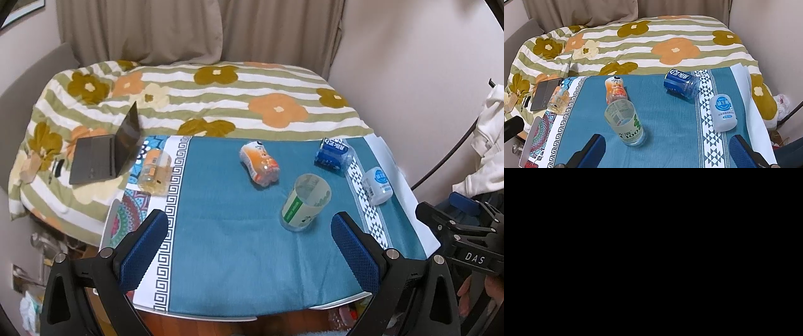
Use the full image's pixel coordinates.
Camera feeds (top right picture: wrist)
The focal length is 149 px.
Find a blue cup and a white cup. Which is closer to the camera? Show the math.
Blue cup: pixel (681, 83), depth ≈ 38.3 cm
White cup: pixel (722, 113), depth ≈ 31.4 cm
Comparison: 31.4 < 38.3
Closer to the camera: white cup
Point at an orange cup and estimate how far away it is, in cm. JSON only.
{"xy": [615, 90], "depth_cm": 37.9}
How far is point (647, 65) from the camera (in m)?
0.819
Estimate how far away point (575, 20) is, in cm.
125.8
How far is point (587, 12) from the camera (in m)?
1.245
